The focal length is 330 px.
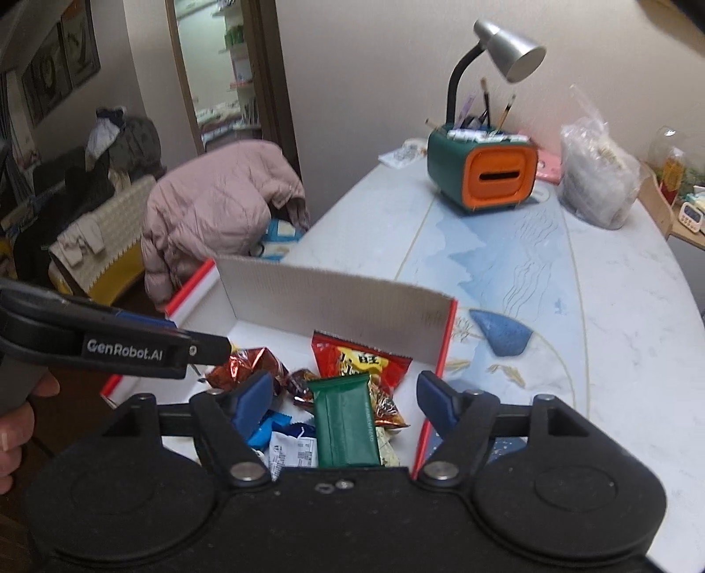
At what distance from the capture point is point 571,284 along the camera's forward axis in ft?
1.41

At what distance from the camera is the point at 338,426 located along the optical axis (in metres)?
0.24

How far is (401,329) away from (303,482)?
29.1cm

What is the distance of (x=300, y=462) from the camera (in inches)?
9.78

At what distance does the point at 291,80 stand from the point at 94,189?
1.19 m

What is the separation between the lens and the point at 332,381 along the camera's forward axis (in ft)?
0.88

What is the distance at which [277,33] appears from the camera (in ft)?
6.22

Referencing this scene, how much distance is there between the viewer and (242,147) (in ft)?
3.12

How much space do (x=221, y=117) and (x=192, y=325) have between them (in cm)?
350.2

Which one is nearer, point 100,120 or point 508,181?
point 508,181

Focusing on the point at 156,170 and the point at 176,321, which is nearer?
the point at 176,321

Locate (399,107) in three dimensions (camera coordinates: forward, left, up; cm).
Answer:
(94.0, -17.5, 63.6)

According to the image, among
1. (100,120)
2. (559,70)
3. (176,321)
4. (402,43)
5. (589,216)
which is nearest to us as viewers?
(176,321)

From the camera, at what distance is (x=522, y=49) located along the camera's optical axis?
463 millimetres

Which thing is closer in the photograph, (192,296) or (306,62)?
(192,296)

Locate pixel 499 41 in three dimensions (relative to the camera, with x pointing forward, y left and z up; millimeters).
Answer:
(494, -340, 574)

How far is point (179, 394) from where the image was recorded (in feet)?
1.10

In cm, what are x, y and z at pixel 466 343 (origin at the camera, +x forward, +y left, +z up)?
(37.7, -14.6, -5.1)

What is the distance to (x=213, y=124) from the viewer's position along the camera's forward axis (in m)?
2.88

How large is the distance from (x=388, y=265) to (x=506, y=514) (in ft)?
1.52

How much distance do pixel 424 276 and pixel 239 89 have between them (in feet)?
10.25

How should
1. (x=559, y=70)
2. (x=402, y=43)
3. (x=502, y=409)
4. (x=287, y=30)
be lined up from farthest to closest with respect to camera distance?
(x=287, y=30)
(x=402, y=43)
(x=559, y=70)
(x=502, y=409)

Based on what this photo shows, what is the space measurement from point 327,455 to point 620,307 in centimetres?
48.0
